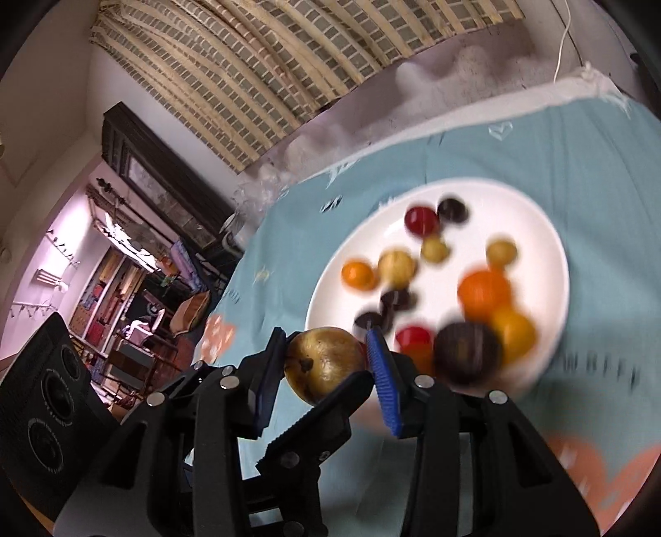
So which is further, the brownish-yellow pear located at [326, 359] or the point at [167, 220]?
the point at [167, 220]
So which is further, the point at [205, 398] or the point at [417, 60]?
the point at [417, 60]
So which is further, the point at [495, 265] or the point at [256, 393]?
the point at [495, 265]
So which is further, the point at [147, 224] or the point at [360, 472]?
the point at [147, 224]
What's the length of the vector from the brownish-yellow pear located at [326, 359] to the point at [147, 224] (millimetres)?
2307 mm
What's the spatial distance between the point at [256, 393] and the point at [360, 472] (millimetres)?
166 mm
